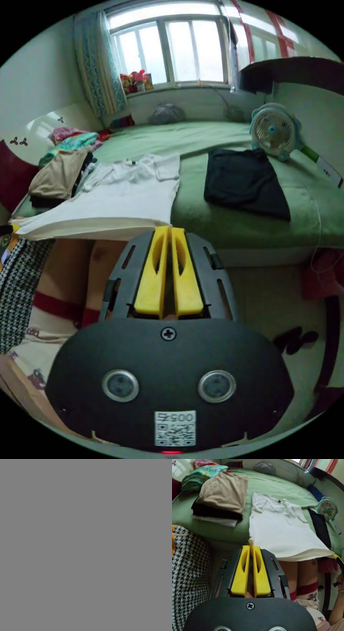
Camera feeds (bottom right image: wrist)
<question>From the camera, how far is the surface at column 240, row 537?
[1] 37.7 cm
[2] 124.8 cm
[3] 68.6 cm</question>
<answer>1</answer>
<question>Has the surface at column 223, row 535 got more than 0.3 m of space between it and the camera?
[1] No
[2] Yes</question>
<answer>2</answer>
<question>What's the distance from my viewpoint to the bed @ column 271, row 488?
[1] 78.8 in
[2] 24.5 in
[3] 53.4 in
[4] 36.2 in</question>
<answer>2</answer>
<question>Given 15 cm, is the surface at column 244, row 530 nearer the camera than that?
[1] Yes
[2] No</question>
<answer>2</answer>
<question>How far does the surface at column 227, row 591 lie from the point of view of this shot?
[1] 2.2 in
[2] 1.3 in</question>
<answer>1</answer>
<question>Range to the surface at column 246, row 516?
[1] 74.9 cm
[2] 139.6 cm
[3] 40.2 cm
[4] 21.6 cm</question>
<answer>3</answer>
